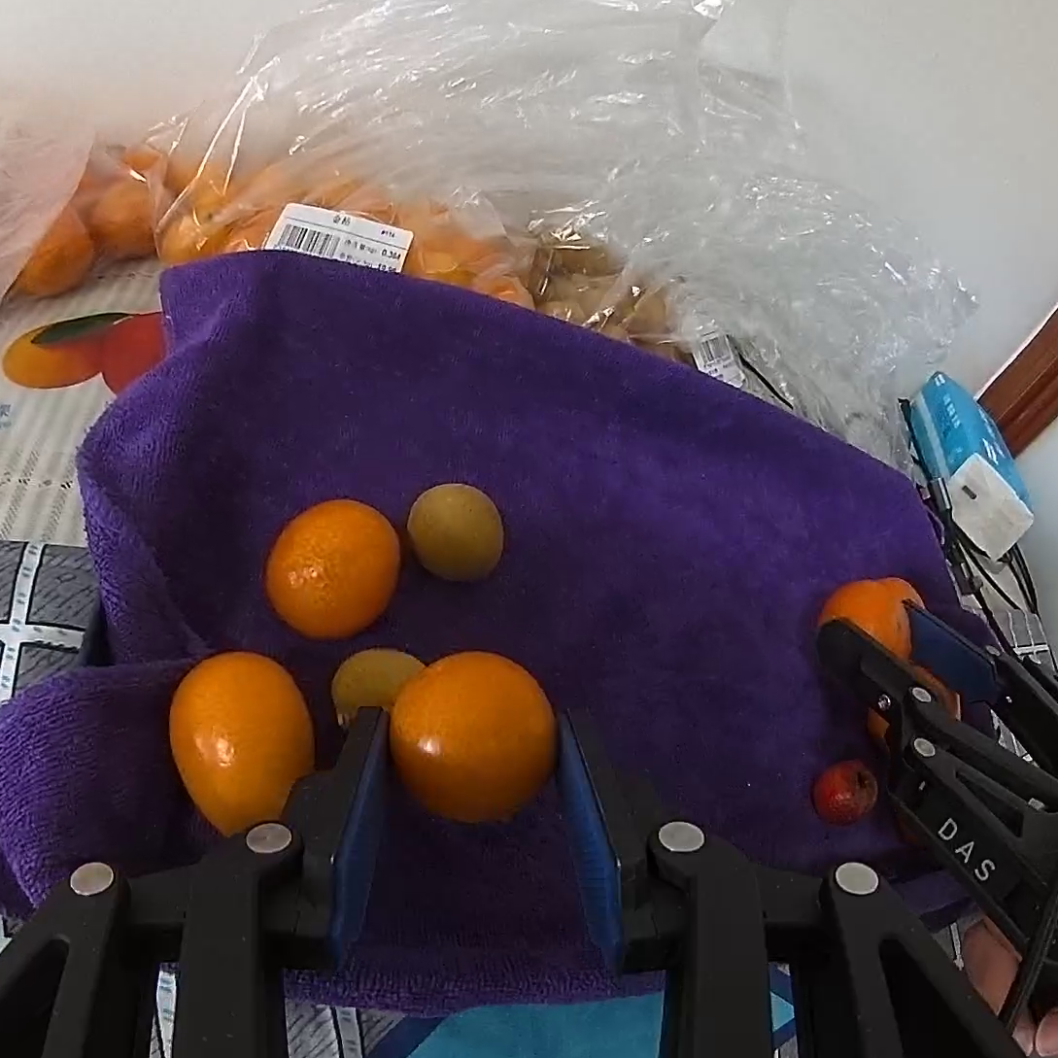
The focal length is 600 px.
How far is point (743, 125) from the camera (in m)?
0.223
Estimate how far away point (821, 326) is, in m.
0.291
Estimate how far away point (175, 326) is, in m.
0.161
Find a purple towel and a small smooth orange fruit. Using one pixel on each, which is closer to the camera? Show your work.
Purple towel: at (580, 482), depth ≈ 20.9 cm
Small smooth orange fruit: at (473, 734), depth ≈ 10.2 cm
Depths: 10.2 < 20.9
Answer: small smooth orange fruit
